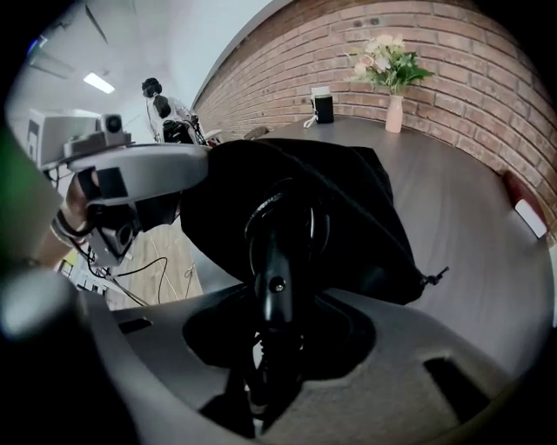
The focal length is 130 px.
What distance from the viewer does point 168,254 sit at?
4.476 ft

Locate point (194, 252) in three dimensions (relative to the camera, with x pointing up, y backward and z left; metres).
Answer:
(-0.061, -0.202, 0.148)

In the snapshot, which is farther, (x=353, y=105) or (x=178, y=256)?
(x=178, y=256)

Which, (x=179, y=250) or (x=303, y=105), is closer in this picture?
(x=303, y=105)

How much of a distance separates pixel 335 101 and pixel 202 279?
877 mm

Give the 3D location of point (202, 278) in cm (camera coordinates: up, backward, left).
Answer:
(-8.9, -16.4, 11.1)

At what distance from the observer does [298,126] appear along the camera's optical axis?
53.5cm

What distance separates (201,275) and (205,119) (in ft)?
11.660

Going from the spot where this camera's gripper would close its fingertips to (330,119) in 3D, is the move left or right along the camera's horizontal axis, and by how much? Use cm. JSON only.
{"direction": "right", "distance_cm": 23.3}

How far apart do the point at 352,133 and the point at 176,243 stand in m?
2.023

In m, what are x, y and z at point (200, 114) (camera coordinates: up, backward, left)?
(2.545, -2.424, 1.923)

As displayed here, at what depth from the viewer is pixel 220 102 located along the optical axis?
1.375m

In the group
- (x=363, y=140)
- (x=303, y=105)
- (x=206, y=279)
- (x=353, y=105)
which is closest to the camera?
(x=206, y=279)

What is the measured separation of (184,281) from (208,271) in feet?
4.488

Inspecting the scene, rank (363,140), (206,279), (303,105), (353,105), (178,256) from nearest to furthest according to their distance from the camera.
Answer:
(206,279), (363,140), (353,105), (303,105), (178,256)

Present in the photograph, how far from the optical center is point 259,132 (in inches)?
43.79

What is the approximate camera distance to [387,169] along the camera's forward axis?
8.35 inches

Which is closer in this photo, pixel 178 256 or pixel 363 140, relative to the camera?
pixel 363 140

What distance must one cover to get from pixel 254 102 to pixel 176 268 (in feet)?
6.218

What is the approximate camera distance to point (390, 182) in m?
0.190

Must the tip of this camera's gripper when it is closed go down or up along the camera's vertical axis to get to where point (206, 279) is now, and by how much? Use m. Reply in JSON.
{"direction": "down", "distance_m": 0.035}

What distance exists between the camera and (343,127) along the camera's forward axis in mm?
418

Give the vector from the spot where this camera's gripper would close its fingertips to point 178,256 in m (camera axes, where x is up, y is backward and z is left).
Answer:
(-0.413, -1.187, 1.177)

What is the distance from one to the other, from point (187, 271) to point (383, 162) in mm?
1644

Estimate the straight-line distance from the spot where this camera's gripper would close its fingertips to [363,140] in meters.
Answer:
0.435

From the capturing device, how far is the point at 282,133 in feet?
1.654

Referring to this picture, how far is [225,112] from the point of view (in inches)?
58.10
